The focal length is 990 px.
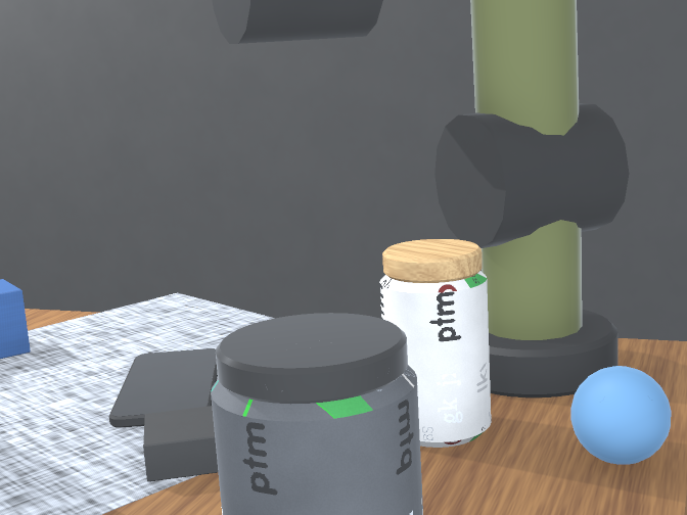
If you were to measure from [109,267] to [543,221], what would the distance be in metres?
0.78

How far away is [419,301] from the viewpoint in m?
0.59

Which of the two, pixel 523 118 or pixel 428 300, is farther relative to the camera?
pixel 523 118

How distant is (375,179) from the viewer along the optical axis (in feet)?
3.78

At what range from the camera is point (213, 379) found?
2.430 feet

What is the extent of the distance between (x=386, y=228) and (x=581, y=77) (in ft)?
0.92

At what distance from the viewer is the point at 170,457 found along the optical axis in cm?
58.9

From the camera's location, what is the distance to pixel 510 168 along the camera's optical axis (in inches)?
25.49

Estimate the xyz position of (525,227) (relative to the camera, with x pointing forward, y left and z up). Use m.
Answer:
(0.672, -0.125, 0.021)

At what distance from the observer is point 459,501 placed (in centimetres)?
54.2

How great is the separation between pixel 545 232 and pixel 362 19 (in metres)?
0.21

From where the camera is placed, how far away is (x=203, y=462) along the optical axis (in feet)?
1.95

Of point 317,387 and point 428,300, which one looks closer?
point 317,387

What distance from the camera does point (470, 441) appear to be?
0.62m

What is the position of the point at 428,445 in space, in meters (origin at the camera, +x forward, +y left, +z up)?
(0.612, -0.053, -0.117)

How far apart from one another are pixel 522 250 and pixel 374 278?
1.656ft

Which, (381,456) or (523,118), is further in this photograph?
(523,118)

